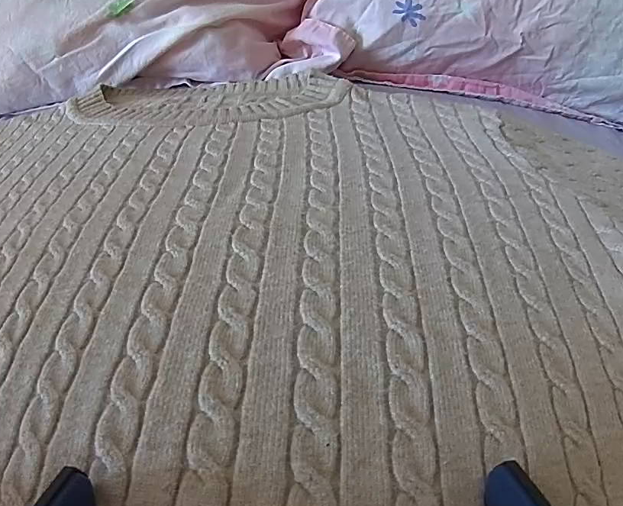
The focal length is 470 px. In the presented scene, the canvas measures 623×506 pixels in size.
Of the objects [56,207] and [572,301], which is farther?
[56,207]

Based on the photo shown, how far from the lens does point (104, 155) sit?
262 millimetres

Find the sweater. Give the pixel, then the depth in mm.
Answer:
(295, 318), 153 mm

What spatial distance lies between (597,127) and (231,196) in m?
0.363

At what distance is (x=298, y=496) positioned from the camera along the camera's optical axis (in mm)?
102

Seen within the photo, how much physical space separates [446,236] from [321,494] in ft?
0.413

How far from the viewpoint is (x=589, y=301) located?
0.163 metres

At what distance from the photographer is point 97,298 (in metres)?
0.159

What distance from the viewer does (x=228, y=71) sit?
374mm

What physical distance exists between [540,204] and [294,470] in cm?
18.8

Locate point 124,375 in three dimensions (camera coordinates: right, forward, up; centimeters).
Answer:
(-5.7, 13.1, -3.6)

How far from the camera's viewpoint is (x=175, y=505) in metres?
0.098

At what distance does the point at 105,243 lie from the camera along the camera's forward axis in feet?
0.614

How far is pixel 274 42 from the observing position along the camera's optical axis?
15.51 inches

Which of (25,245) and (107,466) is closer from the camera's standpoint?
(107,466)

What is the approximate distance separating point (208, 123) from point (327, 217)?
14.1 centimetres

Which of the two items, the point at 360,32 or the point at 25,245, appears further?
the point at 360,32

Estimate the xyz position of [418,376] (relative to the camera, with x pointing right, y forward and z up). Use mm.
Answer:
(32, 133, -36)
